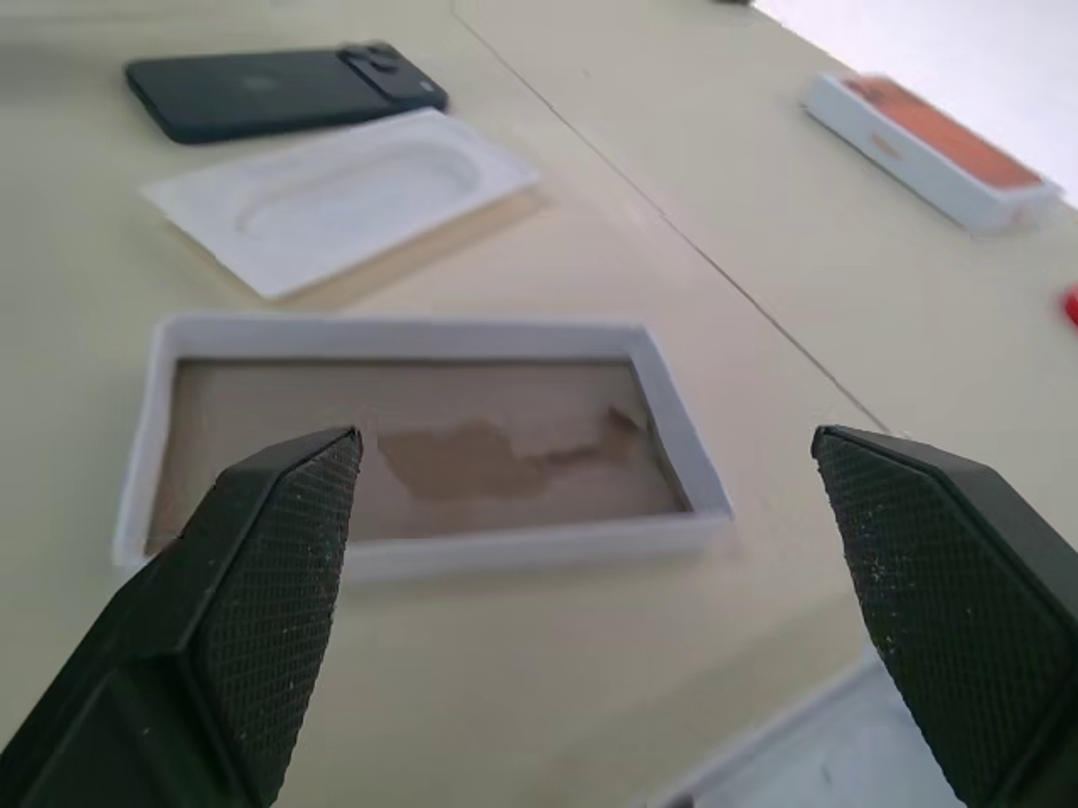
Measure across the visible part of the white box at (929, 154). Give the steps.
Real size: about 20.8 cm
Endpoints: (814, 81), (1037, 223)
Size in pixels = sqrt((1037 - 814)^2 + (223 - 81)^2) = 264 px
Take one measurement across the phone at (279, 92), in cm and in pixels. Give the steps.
Real size: about 16.5 cm
Endpoints: (142, 103), (433, 81)
Size in pixels = sqrt((433 - 142)^2 + (103 - 81)^2) = 292 px
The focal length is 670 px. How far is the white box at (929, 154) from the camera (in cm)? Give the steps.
Depth = focal length * real size / size in pixels = 670 * 20.8 / 264 = 52.8 cm
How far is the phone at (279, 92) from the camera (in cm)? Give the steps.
Depth = focal length * real size / size in pixels = 670 * 16.5 / 292 = 37.9 cm
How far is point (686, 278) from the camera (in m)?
0.353
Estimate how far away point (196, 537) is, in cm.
6.5
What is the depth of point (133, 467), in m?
0.195
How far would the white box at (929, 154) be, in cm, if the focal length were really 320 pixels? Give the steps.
Depth = focal length * real size / size in pixels = 320 * 20.8 / 264 = 25.2 cm
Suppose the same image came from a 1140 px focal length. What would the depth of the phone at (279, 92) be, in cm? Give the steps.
Depth = focal length * real size / size in pixels = 1140 * 16.5 / 292 = 64.4 cm
